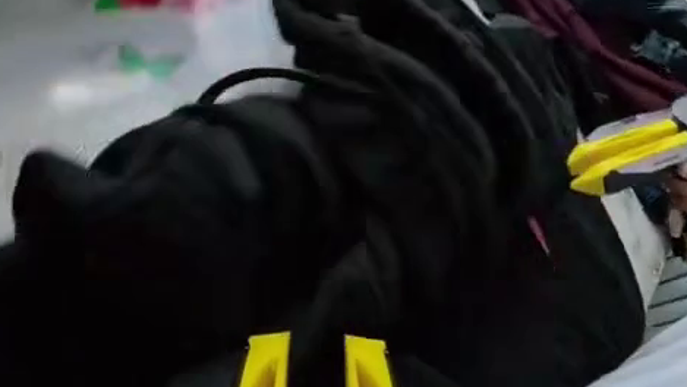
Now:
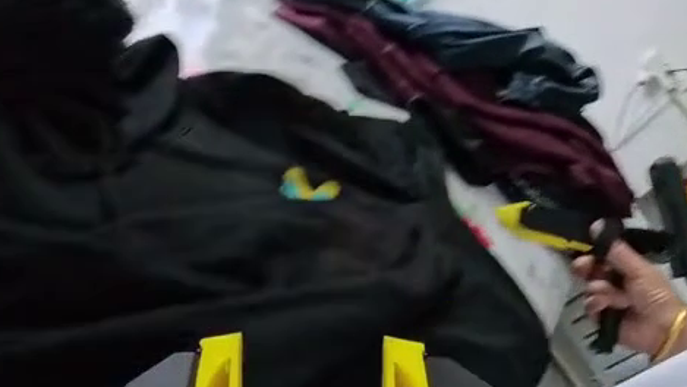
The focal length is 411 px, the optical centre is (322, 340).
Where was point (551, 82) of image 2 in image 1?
[685, 51]
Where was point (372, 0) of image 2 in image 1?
out of view
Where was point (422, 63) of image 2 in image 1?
out of view
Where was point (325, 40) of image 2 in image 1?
out of view
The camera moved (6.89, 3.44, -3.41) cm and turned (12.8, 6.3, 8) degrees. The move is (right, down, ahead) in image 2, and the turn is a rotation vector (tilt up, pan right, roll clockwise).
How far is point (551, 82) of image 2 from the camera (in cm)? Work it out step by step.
In image 1: (685, 51)
Lens distortion: too large to triangulate
Estimated depth ≈ 66.3 cm
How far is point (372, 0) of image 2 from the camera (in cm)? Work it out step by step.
In image 1: out of view, so can't triangulate
Estimated depth ≈ 72.0 cm
